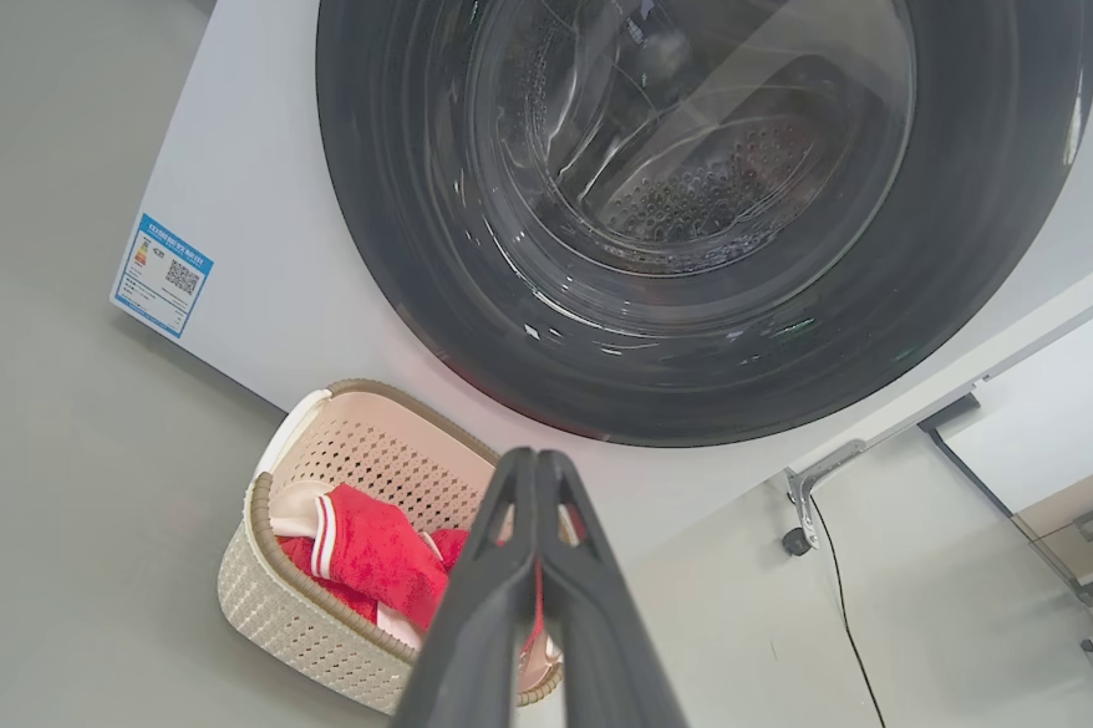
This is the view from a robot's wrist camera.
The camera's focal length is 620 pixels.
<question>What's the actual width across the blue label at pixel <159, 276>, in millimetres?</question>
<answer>about 67 mm</answer>
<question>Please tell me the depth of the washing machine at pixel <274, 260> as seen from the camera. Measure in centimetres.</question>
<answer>about 47.5 cm</answer>
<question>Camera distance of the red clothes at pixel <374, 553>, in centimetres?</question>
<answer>about 44.6 cm</answer>
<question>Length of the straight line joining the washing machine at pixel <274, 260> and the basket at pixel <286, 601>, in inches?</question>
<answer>about 9.9 in</answer>
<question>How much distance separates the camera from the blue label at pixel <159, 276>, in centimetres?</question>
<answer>about 50.0 cm</answer>
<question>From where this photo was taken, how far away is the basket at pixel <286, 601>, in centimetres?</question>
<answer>about 37.6 cm</answer>
